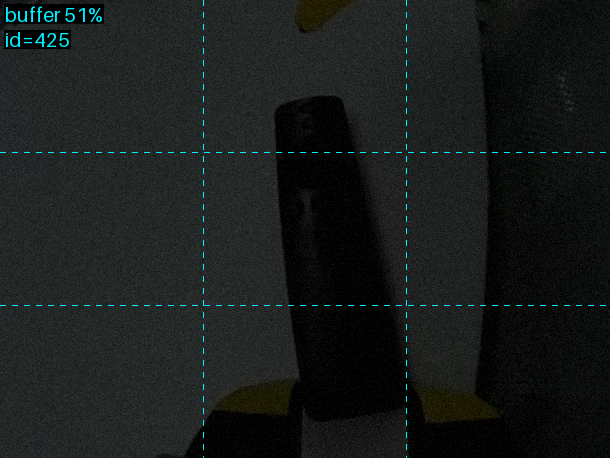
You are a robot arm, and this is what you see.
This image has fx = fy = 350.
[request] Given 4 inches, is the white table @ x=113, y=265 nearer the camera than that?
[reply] No
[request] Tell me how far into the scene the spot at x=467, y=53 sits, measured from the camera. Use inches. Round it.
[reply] 8 inches or so.
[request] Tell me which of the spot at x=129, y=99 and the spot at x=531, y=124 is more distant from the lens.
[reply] That's the spot at x=129, y=99.
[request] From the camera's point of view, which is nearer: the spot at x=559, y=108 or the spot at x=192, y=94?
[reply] The spot at x=559, y=108.
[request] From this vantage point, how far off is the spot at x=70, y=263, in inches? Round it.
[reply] 7 inches.
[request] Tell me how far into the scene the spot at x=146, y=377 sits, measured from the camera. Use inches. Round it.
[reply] 6 inches from the camera.
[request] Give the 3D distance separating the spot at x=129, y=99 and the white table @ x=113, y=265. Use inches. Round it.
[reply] Roughly 5 inches.
